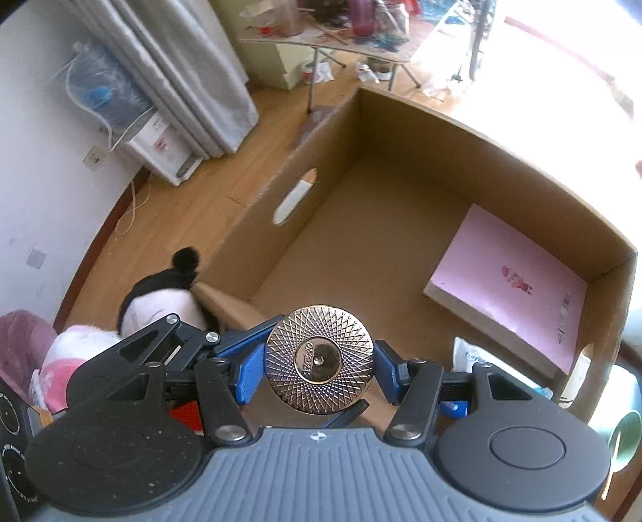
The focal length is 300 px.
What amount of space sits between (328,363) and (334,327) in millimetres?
16

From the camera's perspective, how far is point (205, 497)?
3.8cm

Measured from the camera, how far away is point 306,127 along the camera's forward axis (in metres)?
1.04

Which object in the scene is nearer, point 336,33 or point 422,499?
point 422,499

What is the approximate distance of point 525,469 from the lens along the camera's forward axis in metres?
0.04

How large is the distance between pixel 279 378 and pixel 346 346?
0.103ft

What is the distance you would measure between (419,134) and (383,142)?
0.192 feet

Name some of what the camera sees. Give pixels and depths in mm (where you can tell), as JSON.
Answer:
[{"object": "rose-gold jar lid", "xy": [320, 358], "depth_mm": 123}, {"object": "pink book", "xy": [508, 289]}, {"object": "brown cardboard box", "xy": [474, 137]}]

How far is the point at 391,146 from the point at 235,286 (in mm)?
251

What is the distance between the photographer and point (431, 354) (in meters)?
0.29

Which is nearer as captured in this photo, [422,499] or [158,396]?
[422,499]

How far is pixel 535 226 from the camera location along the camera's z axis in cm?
25.6

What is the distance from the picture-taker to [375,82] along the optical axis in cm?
104.0

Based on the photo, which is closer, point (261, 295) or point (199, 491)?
point (199, 491)

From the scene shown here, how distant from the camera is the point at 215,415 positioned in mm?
63

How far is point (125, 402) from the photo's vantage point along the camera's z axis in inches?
2.38

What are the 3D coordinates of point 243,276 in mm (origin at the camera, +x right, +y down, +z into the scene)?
(-66, 2, 324)

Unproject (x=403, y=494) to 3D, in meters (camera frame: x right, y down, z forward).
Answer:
(0.017, 0.037, 0.039)
